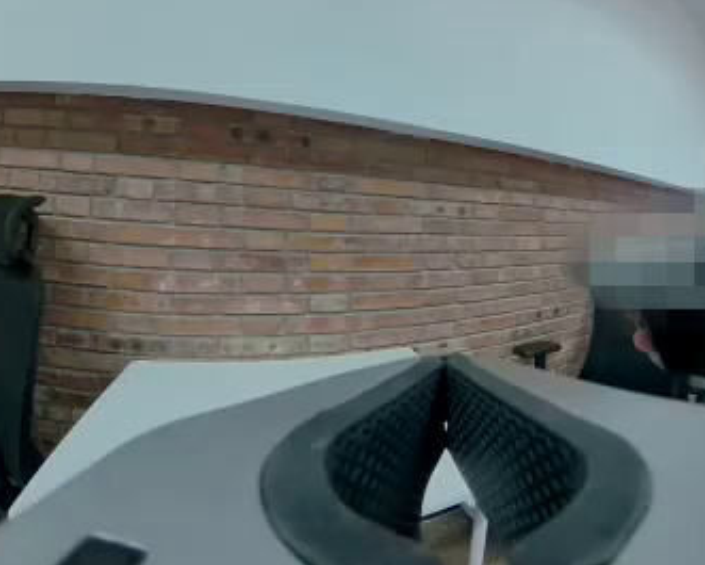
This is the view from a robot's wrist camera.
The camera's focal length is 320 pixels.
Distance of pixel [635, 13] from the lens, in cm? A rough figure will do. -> 96cm.
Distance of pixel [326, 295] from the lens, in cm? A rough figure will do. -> 95cm.
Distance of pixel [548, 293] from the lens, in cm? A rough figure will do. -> 116cm.
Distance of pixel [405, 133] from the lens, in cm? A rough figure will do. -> 86cm.
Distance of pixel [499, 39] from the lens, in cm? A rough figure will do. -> 81cm.
